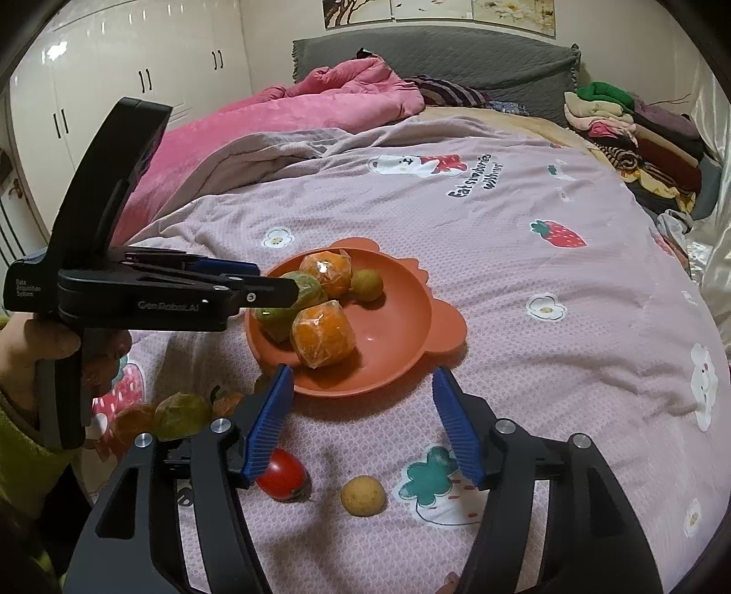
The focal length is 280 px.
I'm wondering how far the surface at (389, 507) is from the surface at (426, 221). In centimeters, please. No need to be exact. 27 centimeters
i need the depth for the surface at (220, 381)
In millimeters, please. 184 millimeters
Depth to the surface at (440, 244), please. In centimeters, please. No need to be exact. 26 centimeters
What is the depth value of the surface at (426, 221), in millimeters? 291 millimeters
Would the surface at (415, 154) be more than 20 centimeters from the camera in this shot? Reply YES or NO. YES
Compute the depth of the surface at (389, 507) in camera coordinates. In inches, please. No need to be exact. 5 inches
